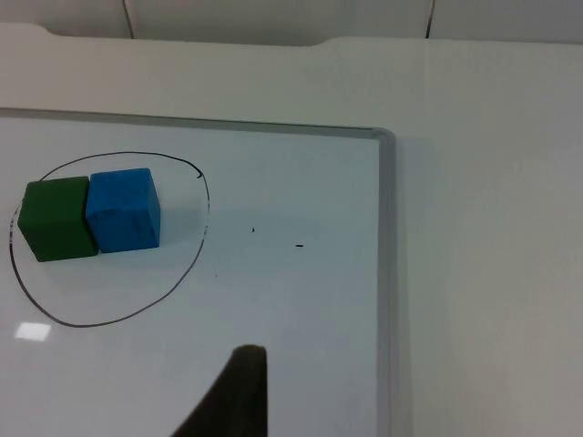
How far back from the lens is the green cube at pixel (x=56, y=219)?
43.5 cm.

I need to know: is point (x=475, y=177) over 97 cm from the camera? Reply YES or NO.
NO.

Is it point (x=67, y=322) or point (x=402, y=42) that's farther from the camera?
Point (x=402, y=42).

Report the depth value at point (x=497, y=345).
41.2 cm.

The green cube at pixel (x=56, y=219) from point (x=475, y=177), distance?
37.3 cm.

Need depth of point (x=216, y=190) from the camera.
52.5 cm.

